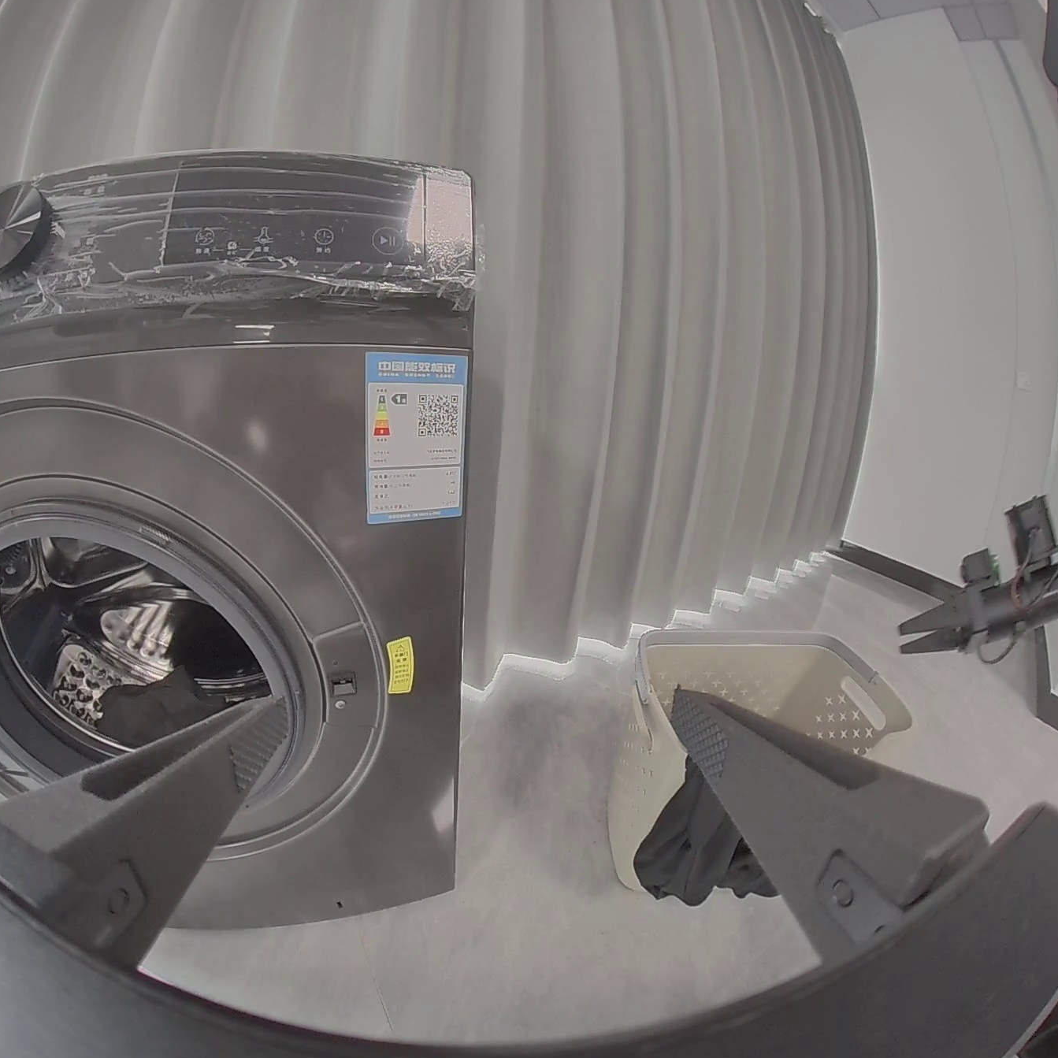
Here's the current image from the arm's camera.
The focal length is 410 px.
Along the viewing direction, how far away is the steel drum? A rough figure will do. The z-distance from the camera to the steel drum is 47 centimetres.
Pick the nearer of the washing machine and the basket. Comparing how far the washing machine and the basket are from the camera, the nearer is the washing machine.
How much length does the blue-and-white label have? A rough figure will do. The object referred to as the blue-and-white label is roughly 11 centimetres long.
Compare the depth of the blue-and-white label and the small yellow sticker; which is closer to the camera? Between the blue-and-white label and the small yellow sticker, the one that comes first in depth is the blue-and-white label.
i need the depth for the control panel
A rough figure will do. In this image, the depth of the control panel is roughly 19 centimetres.
open gripper how much for the blue-and-white label? A rough figure will do. To grasp the blue-and-white label, the gripper must open about 6 centimetres.
